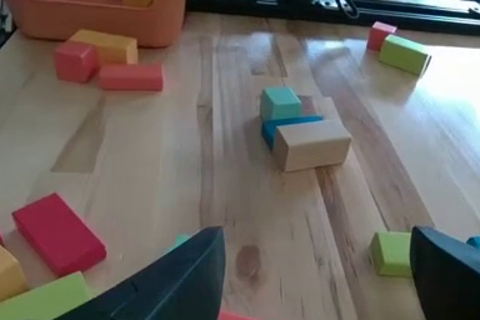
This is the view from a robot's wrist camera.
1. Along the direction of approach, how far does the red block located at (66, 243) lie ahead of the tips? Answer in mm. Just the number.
122
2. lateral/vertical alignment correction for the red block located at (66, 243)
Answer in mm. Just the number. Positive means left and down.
[145, 72]
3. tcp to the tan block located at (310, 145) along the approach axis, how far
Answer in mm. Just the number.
230
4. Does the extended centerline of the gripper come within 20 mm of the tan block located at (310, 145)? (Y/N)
N
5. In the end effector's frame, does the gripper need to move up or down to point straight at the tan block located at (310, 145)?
down
